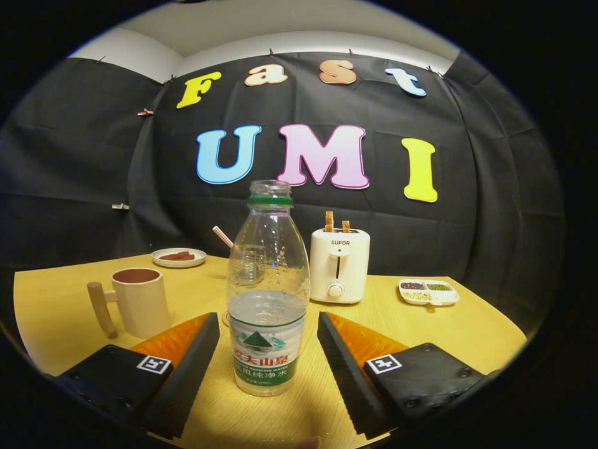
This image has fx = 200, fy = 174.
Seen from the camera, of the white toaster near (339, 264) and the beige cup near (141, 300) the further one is the white toaster.
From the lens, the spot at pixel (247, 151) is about 769 millimeters away.
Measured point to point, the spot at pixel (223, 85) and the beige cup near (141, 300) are 1207 millimeters apart.
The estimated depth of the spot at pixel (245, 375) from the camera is 126 millimeters.
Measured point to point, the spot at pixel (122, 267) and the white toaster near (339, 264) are 613 millimeters apart.
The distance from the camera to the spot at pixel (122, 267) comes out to 434 millimeters.
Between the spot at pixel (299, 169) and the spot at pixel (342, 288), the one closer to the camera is the spot at pixel (342, 288).
